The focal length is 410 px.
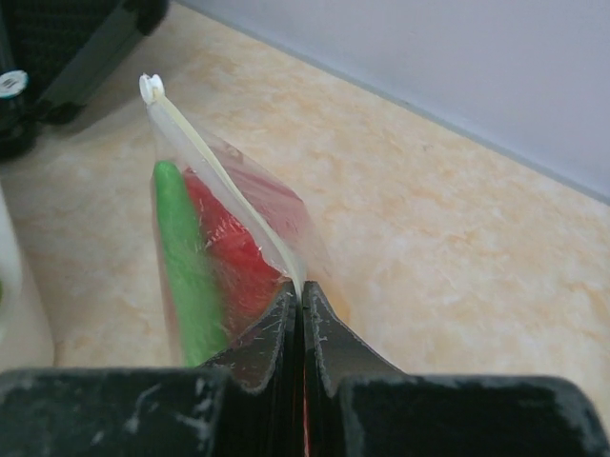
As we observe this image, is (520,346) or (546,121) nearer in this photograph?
(520,346)

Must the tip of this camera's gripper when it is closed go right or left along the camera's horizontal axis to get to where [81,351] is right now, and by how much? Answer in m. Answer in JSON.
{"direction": "left", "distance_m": 0.210}

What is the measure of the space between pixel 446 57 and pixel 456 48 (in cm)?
1.9

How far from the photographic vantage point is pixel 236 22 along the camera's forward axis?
689 mm

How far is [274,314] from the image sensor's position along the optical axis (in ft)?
0.36

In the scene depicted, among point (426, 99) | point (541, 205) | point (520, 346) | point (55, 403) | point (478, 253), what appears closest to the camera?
point (55, 403)

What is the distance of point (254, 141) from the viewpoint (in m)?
0.55

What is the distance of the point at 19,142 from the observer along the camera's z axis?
47.5 cm

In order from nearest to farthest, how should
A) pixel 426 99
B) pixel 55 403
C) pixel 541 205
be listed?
1. pixel 55 403
2. pixel 541 205
3. pixel 426 99

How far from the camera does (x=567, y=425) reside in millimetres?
30

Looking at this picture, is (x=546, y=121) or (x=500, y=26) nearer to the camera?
(x=500, y=26)

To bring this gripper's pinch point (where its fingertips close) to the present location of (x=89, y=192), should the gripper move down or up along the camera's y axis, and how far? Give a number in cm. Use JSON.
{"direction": "up", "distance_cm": 6.3}

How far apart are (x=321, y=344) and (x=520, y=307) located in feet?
1.47

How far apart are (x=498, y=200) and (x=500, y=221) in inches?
1.33

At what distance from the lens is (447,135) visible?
1.942ft

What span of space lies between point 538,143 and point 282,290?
58.3cm

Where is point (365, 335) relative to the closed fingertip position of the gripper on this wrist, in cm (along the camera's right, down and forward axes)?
(6.4, 9.0, 27.7)

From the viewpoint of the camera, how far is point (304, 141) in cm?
55.6

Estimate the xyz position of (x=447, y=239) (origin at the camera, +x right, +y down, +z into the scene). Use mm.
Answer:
(174, 13, 499)

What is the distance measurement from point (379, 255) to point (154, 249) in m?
0.25

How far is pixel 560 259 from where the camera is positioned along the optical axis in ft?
1.65

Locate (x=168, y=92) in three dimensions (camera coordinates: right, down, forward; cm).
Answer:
(-19.0, -18.9, 57.7)

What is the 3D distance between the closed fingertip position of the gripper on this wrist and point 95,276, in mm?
355

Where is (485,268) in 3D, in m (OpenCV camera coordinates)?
(0.214, 0.048, 0.483)

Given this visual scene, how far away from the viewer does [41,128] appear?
20.46 inches

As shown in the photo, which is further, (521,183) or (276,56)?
(276,56)

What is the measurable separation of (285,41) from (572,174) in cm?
48.7
